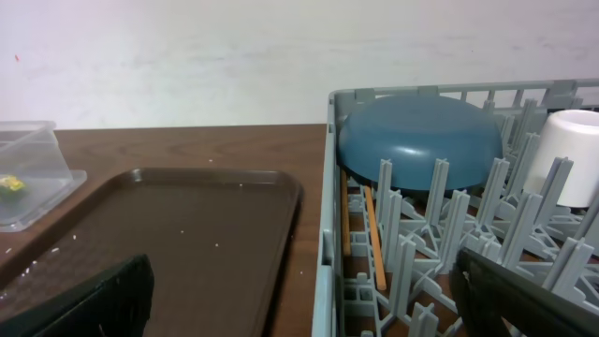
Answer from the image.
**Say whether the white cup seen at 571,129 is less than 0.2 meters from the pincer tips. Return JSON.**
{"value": false}

